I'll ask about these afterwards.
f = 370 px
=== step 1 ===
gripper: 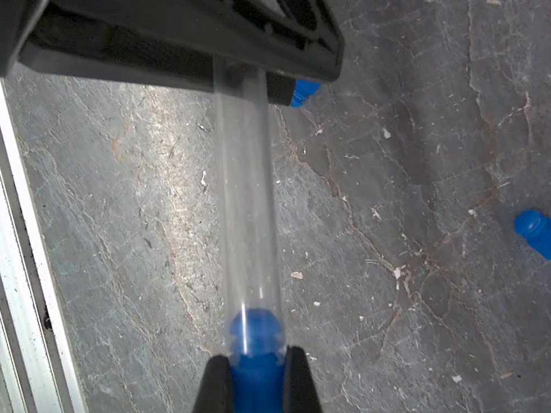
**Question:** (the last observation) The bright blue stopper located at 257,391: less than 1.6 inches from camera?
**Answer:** No.

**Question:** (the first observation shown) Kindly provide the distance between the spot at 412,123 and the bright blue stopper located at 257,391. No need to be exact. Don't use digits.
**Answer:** Six inches.

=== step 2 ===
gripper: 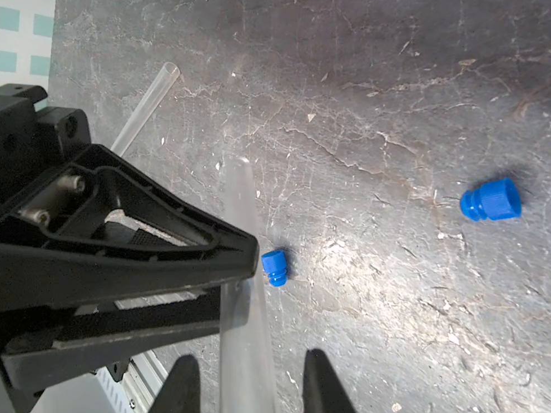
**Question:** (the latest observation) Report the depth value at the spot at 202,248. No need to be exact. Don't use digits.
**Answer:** Five inches.

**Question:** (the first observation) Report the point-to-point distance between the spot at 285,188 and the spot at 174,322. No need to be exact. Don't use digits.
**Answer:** Four inches.

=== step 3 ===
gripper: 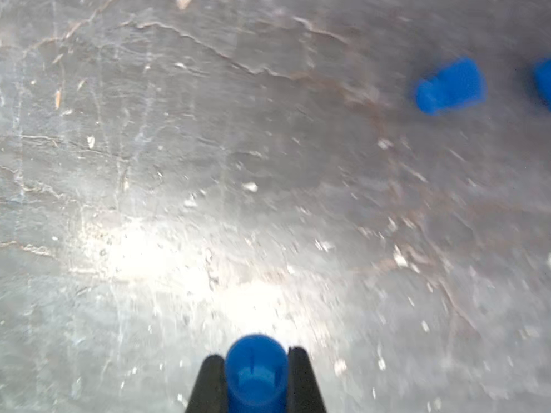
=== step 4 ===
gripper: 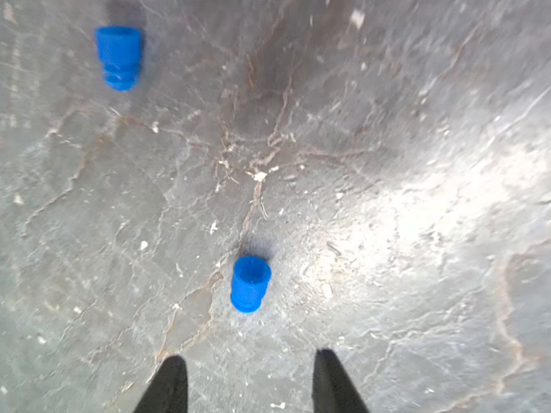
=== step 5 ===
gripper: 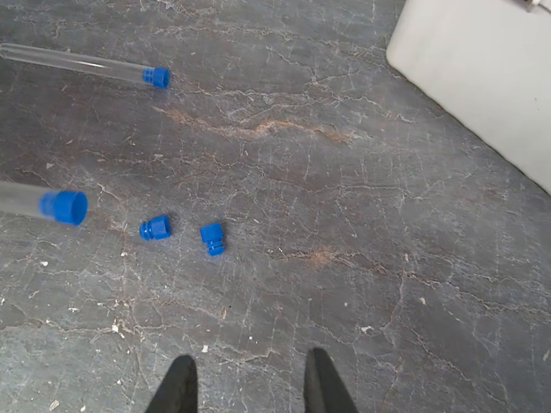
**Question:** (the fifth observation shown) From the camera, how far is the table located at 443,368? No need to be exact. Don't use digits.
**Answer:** Eleven inches.

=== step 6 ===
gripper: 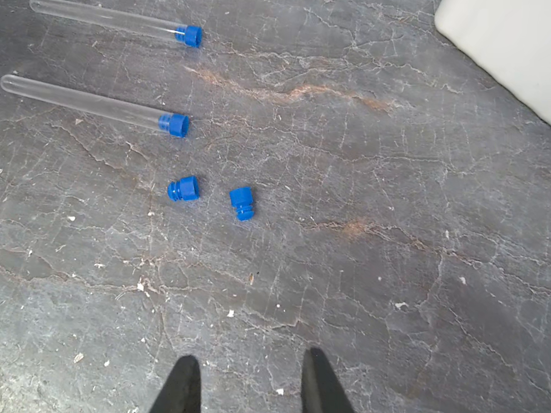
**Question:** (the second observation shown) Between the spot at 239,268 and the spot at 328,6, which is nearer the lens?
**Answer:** The spot at 239,268.

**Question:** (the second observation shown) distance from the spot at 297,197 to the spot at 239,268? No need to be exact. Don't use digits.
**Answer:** Five inches.

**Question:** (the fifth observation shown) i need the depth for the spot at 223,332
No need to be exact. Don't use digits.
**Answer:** Eleven inches.

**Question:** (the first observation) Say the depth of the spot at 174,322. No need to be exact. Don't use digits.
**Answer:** Nine inches.

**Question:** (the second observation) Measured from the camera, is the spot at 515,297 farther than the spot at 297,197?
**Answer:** No.

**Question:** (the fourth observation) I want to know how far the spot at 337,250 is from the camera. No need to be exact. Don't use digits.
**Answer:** Six inches.

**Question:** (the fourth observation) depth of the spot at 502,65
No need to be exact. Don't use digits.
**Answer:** Five inches.

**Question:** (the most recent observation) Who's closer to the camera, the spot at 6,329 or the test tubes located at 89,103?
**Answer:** The spot at 6,329.

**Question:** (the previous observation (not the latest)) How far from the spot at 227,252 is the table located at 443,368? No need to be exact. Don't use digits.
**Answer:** Seven inches.

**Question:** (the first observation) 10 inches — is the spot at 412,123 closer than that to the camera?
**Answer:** Yes.

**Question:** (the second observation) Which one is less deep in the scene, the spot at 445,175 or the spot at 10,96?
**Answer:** The spot at 10,96.

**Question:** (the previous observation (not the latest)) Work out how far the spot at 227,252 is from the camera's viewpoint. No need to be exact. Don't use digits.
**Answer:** Eleven inches.

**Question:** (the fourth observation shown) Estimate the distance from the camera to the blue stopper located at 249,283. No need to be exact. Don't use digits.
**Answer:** Six inches.

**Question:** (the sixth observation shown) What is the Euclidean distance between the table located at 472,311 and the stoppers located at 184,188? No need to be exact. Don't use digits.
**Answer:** Eight inches.

